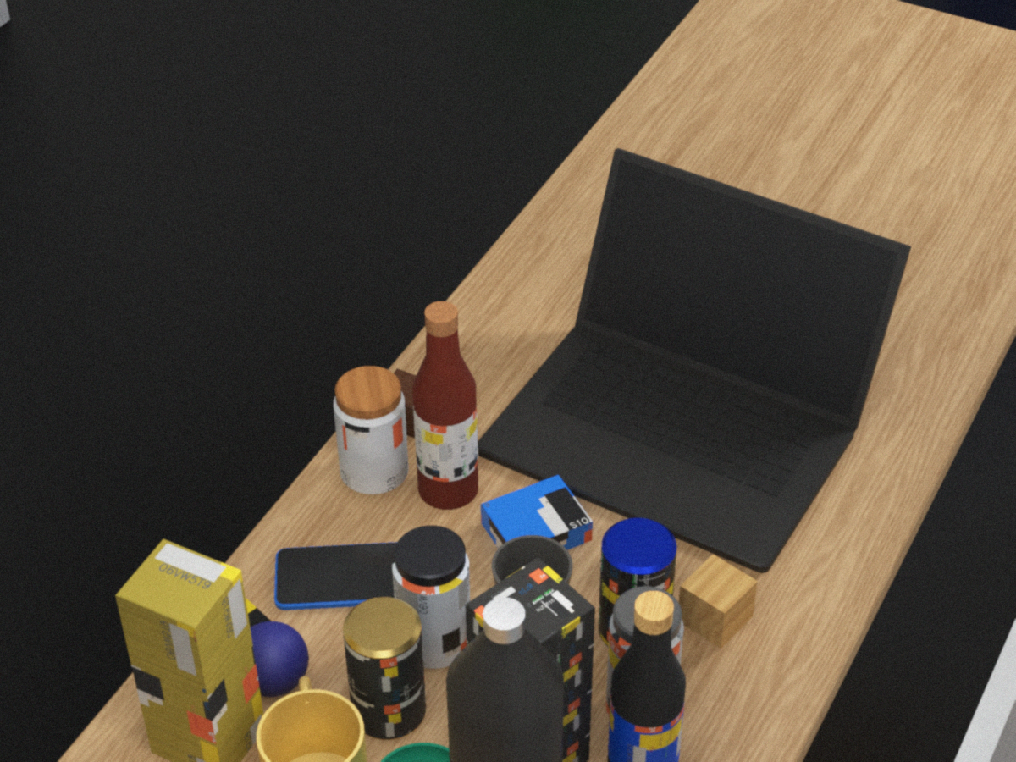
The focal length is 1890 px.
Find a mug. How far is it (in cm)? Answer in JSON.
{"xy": [311, 728], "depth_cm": 161.1}
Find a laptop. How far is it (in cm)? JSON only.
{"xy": [707, 361], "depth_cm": 196.6}
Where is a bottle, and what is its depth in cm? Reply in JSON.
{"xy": [505, 693], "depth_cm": 136.6}
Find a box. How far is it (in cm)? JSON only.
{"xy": [538, 515], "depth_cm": 180.3}
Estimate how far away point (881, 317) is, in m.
1.86
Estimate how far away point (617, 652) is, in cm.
158.6
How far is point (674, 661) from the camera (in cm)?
149.9
